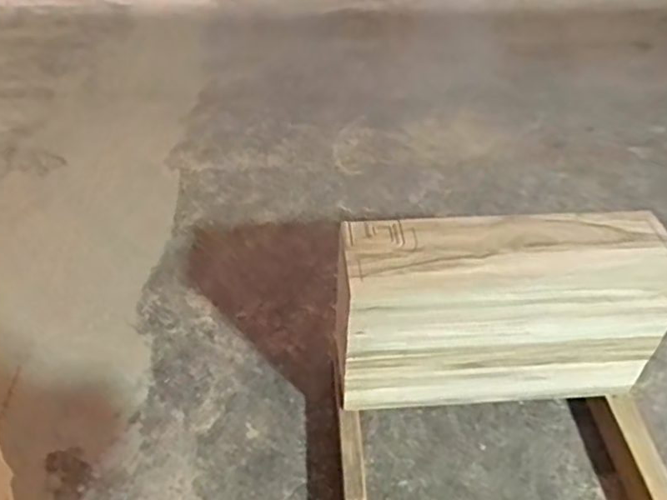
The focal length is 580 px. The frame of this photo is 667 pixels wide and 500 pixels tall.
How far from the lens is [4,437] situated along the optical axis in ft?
4.721

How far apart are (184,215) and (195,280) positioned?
0.290 metres

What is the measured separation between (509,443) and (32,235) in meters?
1.587

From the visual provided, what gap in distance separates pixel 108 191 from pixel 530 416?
159.4 centimetres

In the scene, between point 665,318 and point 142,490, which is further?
point 142,490

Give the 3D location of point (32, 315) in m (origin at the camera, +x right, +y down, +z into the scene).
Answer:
(-0.866, 0.188, 1.669)

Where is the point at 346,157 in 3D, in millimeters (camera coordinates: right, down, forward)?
(47, -341, 2136)

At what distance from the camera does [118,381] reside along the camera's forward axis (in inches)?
60.11

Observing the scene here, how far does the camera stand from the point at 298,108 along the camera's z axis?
7.575 ft

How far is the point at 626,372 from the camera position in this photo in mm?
1326

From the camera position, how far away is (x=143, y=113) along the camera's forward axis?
2474mm

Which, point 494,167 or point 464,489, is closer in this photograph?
point 464,489

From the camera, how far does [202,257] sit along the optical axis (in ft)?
6.129

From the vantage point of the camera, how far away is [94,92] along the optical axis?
2584 mm

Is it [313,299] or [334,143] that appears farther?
[334,143]

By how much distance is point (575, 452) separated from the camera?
4.501 ft

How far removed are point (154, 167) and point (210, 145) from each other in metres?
0.230

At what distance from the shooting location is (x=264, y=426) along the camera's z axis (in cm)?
145.7

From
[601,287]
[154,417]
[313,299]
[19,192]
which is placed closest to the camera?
[601,287]

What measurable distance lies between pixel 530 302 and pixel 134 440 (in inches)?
38.92

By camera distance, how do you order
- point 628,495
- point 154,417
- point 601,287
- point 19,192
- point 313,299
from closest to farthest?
point 601,287 < point 628,495 < point 154,417 < point 313,299 < point 19,192

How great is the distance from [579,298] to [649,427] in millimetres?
449

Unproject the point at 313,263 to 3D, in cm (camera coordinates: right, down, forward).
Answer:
(-6.1, 4.3, 181.4)
